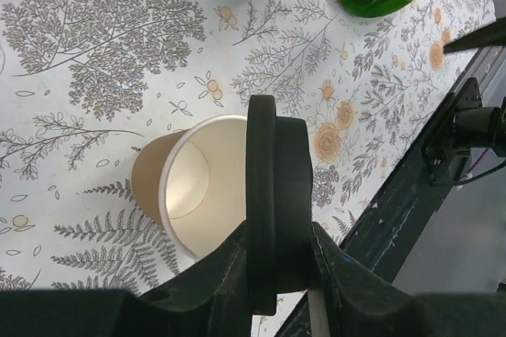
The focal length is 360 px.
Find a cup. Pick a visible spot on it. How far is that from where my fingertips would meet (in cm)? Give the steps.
Where the fingertips would meet: at (280, 228), depth ≈ 14.9 cm
Cup: at (188, 179), depth ≈ 28.4 cm
Ahead = object depth − fingertip depth = 28.4 − 14.9 = 13.5 cm
Right of the fingertips ≈ -7.4 cm
Down from the fingertips ≈ -2.2 cm
Distance = √(ahead² + right² + down²) = √(13.5² + (-7.4)² + (-2.2)²) = 15.6 cm
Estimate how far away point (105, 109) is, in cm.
24.1
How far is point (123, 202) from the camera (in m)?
0.255
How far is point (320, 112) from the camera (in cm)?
37.6
